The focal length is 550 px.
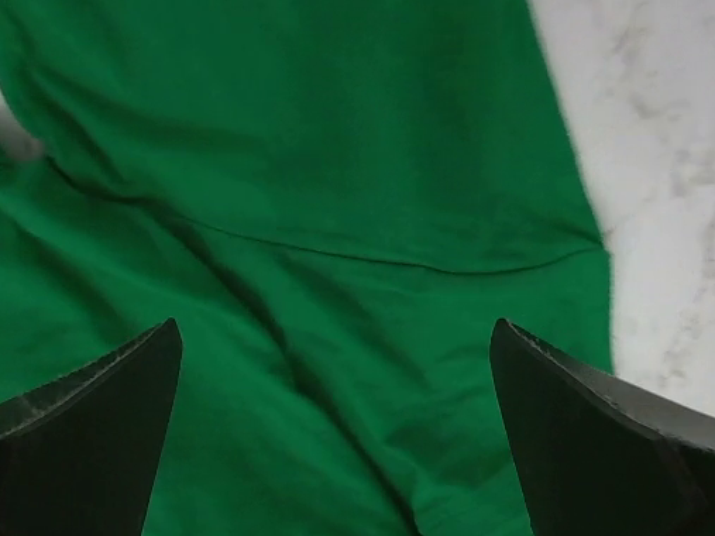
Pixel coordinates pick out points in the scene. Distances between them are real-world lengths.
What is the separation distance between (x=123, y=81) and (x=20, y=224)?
0.235ft

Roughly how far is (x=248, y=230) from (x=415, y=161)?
66 millimetres

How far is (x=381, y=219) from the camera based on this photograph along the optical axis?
20.3 centimetres

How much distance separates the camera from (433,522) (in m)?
0.254

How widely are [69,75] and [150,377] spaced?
0.120 metres

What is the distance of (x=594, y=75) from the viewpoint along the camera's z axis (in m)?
0.192

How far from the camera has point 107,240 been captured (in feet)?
0.676

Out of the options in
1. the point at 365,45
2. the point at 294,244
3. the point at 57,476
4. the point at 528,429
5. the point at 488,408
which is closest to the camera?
the point at 57,476

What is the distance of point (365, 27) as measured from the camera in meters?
0.178

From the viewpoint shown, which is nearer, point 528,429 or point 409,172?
point 528,429

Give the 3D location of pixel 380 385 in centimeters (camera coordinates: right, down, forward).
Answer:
(0.9, 5.0, 23.3)

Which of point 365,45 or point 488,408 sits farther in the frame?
point 488,408

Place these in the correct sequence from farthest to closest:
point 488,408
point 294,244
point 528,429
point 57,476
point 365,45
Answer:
point 488,408 > point 294,244 > point 365,45 > point 528,429 > point 57,476

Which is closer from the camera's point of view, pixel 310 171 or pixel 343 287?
pixel 310 171

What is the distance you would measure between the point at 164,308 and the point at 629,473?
7.05 inches

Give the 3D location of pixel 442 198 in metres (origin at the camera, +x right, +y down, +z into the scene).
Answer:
(0.030, -0.025, 0.199)

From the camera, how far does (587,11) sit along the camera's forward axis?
0.603 feet

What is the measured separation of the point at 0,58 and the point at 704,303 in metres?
0.281

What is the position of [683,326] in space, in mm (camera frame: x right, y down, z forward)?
(136, 24, 233)

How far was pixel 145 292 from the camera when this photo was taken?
21.3 cm

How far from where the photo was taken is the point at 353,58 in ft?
0.596

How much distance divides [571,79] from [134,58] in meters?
0.150

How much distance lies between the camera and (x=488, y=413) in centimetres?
23.9
